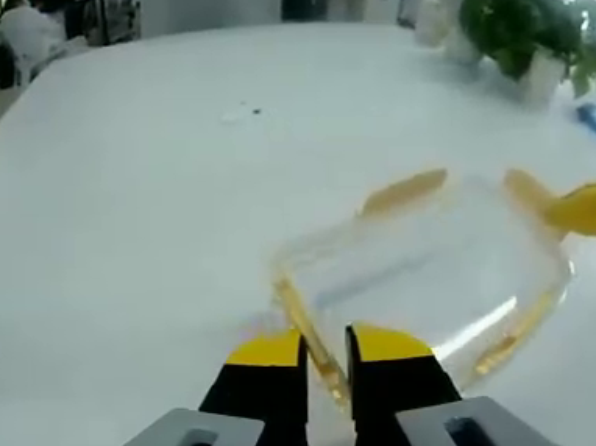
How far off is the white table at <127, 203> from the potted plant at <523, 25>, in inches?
Roughly 27.4 in.
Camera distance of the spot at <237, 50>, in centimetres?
Around 66.3 cm.
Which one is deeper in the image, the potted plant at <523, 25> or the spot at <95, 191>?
The more distant is the potted plant at <523, 25>.
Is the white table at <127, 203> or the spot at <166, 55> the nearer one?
The white table at <127, 203>, I think.
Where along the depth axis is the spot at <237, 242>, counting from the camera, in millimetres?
Roughly 269 mm.
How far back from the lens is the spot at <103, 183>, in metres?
It's about 0.317 m away.
